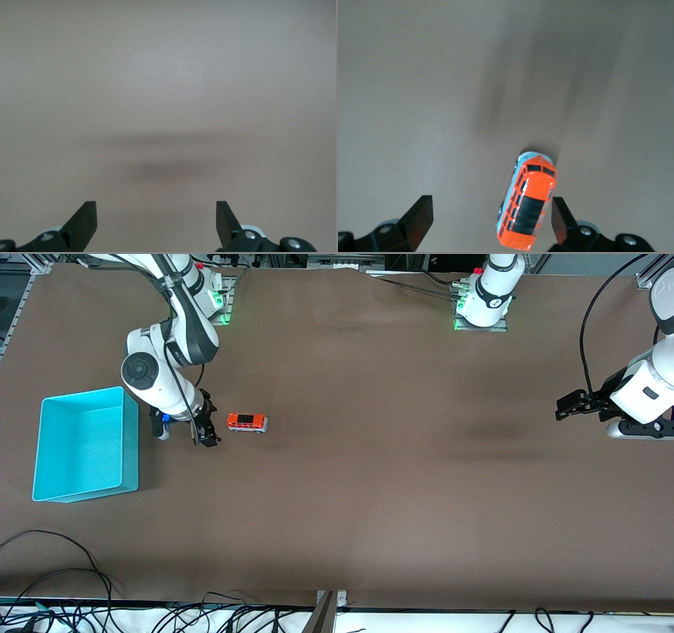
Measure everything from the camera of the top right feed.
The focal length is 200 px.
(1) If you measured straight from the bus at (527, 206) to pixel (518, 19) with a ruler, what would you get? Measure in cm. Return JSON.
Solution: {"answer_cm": 23.4}
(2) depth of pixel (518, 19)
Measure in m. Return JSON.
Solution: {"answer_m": 0.256}
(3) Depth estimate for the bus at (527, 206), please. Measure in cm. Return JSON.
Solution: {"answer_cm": 24.6}
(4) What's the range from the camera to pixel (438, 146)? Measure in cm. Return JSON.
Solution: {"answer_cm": 27.8}
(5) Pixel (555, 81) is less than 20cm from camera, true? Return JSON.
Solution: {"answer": false}
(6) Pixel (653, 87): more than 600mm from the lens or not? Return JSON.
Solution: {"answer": false}
